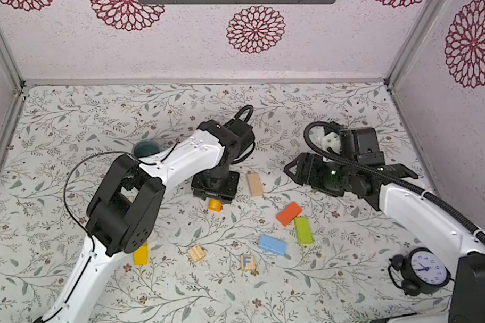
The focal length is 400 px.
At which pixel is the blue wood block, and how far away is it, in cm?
(267, 243), 90.4 cm
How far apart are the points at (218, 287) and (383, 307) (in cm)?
34.2
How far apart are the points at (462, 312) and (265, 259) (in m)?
0.46
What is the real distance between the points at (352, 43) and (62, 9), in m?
0.84
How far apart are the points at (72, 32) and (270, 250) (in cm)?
79.6
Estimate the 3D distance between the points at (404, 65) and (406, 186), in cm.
74.1
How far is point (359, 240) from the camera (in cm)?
91.6
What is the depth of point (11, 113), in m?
1.22
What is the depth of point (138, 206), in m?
0.58
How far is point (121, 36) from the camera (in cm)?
114.9
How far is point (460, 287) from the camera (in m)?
0.46
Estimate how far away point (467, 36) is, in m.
0.96
